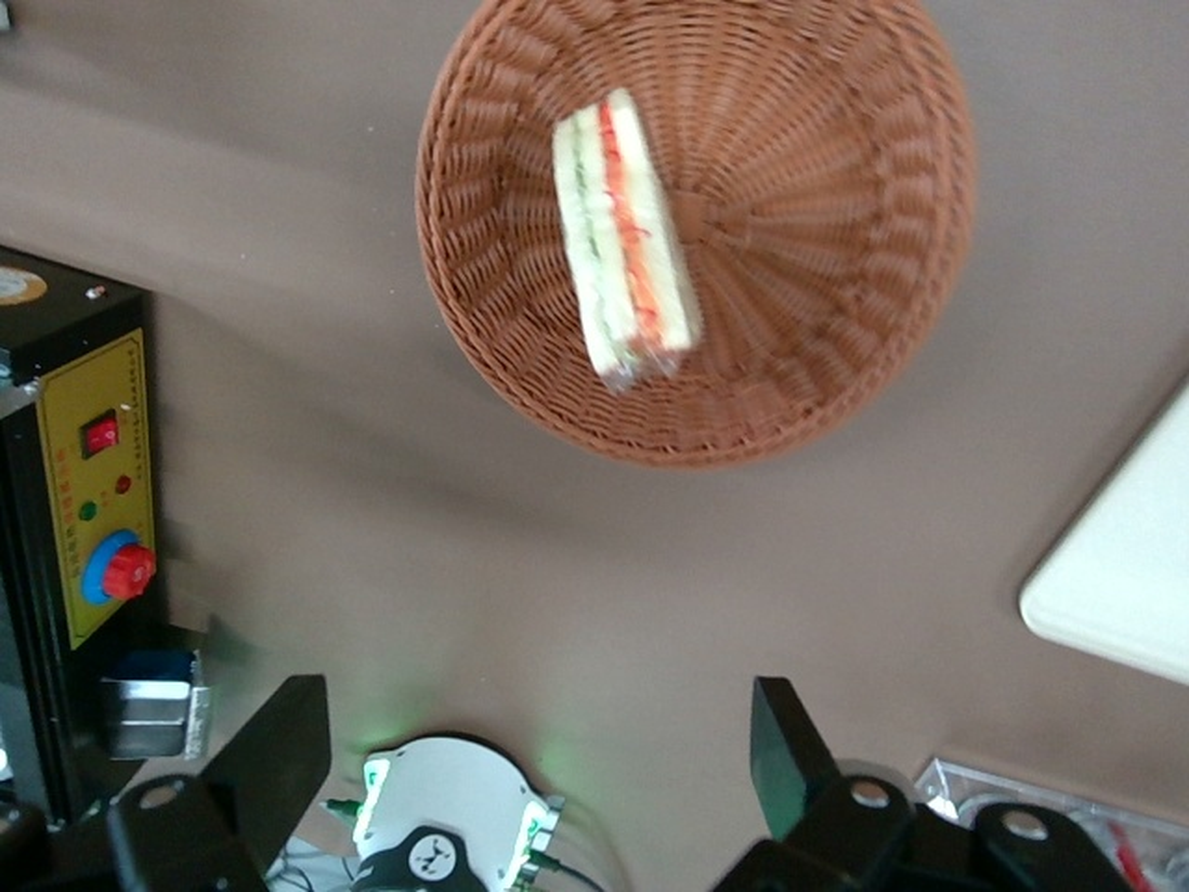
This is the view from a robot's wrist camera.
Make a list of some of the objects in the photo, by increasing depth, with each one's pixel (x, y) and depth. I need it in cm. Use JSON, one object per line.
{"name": "wrapped sandwich", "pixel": [640, 314], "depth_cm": 34.6}
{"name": "brown wicker basket", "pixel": [816, 162], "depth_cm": 39.9}
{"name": "black yellow control box", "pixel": [78, 536], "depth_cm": 49.7}
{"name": "white plastic tray", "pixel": [1115, 586], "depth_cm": 51.8}
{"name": "clear plastic container", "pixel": [955, 792], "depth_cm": 62.8}

